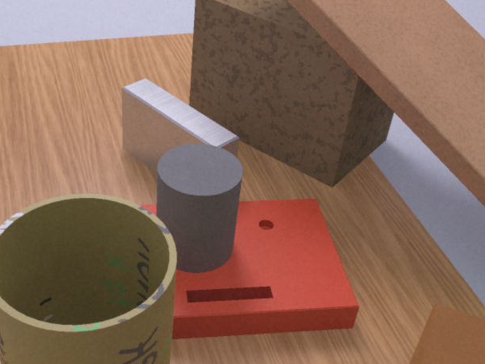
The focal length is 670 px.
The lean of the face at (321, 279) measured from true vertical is 90 deg.
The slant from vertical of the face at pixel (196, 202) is 0 deg.
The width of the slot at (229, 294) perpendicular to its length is 0.6 centimeters.
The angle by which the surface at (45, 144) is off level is 0 deg.
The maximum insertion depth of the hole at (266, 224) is 0.4 centimeters.
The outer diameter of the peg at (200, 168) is 3.1 centimeters.
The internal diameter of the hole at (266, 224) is 0.6 centimeters.
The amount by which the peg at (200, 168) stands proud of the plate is 3.9 centimeters.
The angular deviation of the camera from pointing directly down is 52 deg.
